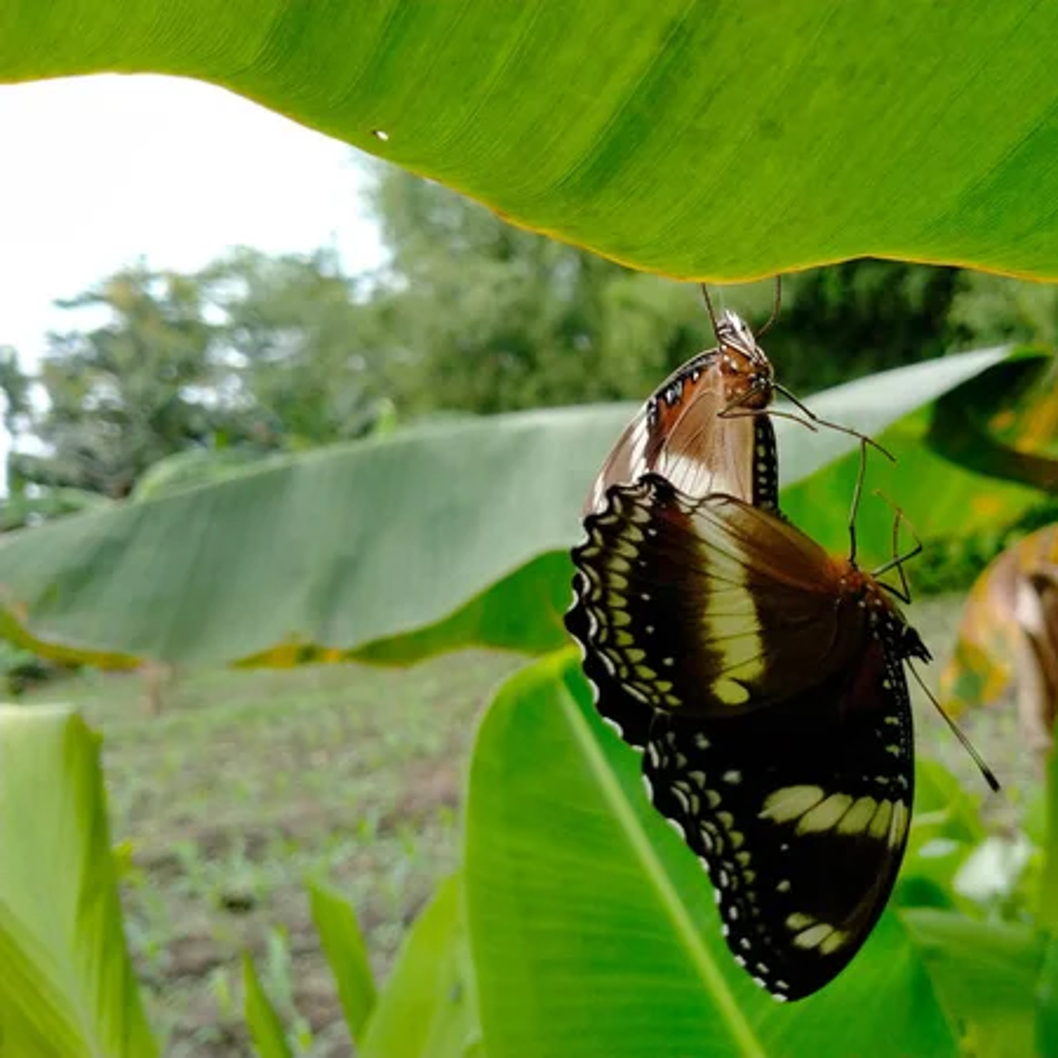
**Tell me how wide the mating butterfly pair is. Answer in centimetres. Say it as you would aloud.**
Four centimetres

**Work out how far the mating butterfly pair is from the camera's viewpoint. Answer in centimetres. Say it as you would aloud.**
Twenty centimetres

